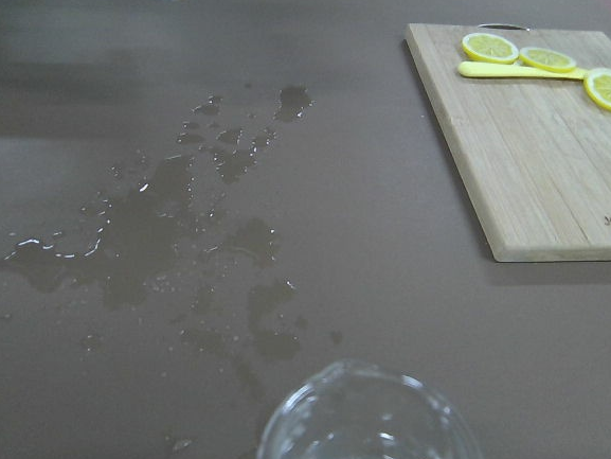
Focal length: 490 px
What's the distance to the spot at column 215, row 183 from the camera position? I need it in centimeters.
38.0 centimeters

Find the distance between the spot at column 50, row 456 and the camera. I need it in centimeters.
24.2 centimeters

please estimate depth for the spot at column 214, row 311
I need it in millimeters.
303 millimeters

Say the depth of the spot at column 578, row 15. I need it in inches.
25.2 inches

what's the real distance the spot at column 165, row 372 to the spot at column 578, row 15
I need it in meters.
0.677 meters

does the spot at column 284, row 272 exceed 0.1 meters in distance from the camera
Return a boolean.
true

